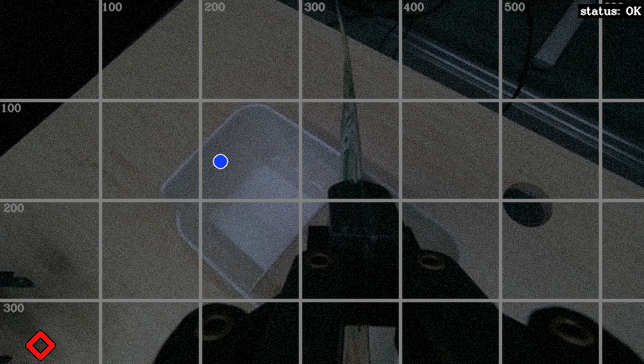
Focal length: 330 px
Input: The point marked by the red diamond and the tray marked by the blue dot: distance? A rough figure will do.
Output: 264 mm
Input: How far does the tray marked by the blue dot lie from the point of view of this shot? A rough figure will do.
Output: 325 mm
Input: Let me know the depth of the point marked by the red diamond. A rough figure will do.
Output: 334 mm
